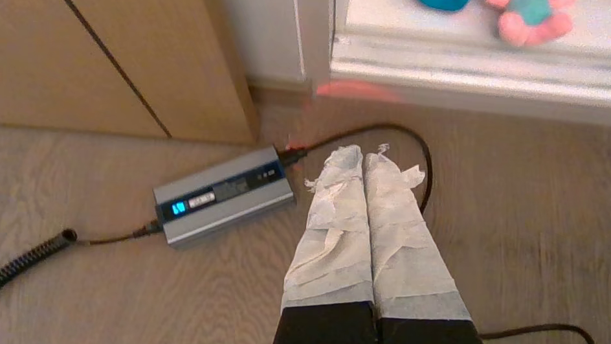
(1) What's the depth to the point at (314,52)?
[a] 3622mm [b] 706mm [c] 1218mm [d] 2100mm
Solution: [b] 706mm
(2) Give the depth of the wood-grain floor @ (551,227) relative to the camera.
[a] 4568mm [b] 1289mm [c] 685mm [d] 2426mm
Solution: [c] 685mm
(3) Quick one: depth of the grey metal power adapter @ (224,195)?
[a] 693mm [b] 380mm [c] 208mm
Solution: [a] 693mm
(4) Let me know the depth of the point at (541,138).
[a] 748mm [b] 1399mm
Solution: [a] 748mm
